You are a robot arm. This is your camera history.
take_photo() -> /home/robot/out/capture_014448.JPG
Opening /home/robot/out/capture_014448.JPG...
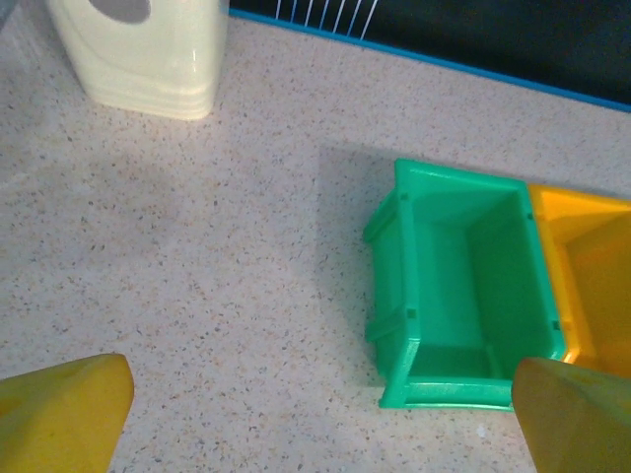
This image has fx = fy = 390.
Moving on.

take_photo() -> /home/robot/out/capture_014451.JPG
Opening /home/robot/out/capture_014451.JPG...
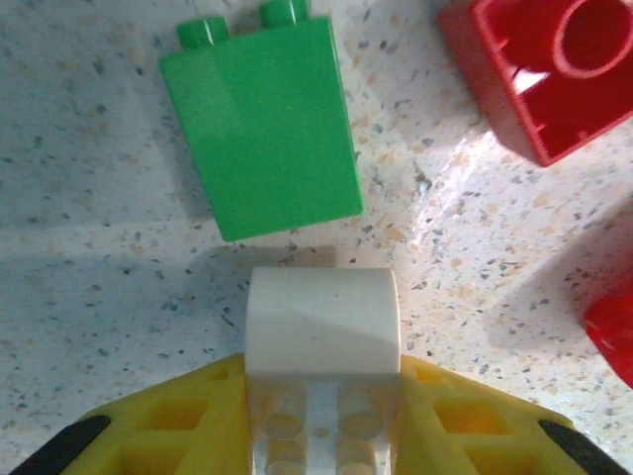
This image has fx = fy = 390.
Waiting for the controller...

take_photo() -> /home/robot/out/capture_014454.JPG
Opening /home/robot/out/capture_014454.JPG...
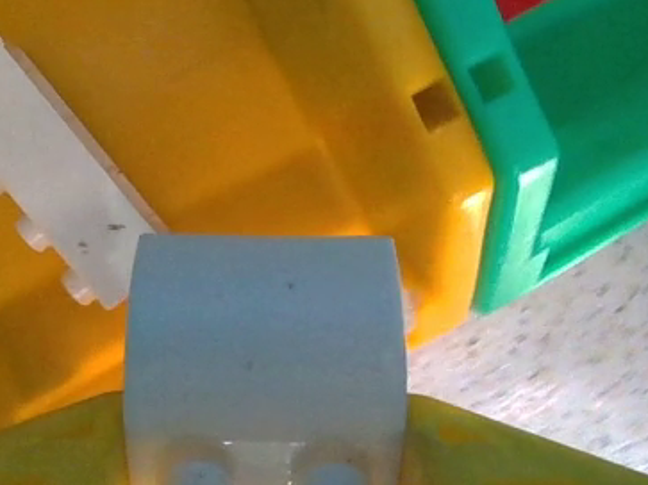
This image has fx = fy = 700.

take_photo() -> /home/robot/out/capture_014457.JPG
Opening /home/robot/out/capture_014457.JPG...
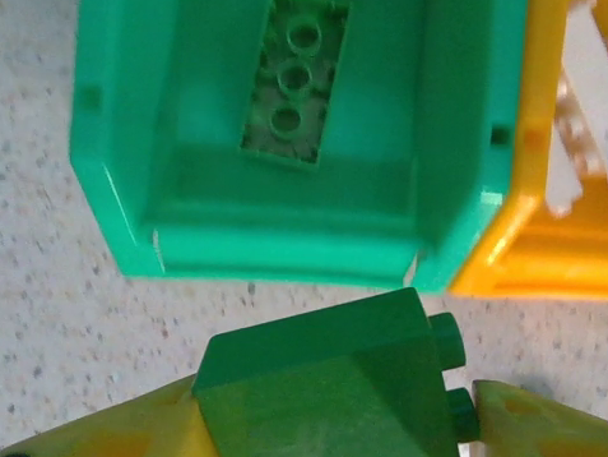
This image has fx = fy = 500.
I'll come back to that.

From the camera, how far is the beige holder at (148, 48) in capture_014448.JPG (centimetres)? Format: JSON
{"value_cm": 29.0}
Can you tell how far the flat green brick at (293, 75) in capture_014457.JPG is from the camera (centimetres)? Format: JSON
{"value_cm": 18.9}
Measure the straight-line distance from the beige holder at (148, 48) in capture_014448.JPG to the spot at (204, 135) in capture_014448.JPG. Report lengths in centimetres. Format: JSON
{"value_cm": 8.9}
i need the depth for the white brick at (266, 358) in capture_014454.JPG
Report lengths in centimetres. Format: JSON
{"value_cm": 7.5}
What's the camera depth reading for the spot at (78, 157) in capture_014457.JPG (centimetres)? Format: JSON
{"value_cm": 13.3}
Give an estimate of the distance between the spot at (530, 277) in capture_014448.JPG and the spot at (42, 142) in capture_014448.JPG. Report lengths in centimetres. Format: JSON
{"value_cm": 40.9}
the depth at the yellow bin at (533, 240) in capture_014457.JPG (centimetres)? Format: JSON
{"value_cm": 18.8}
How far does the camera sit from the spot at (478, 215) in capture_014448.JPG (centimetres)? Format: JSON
{"value_cm": 35.5}
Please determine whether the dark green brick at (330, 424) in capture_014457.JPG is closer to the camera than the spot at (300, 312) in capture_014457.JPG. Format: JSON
{"value": true}
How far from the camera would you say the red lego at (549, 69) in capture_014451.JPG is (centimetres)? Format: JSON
{"value_cm": 6.5}
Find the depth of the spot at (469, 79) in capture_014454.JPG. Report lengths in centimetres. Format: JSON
{"value_cm": 11.2}
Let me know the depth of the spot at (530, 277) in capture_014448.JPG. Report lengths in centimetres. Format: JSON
{"value_cm": 28.7}
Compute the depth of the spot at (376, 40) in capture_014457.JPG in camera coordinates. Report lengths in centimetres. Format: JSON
{"value_cm": 20.6}
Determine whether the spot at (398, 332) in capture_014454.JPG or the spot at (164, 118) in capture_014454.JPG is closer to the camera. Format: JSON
{"value": "spot at (398, 332) in capture_014454.JPG"}
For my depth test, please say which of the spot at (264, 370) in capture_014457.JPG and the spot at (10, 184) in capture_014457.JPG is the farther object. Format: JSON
{"value": "spot at (10, 184) in capture_014457.JPG"}
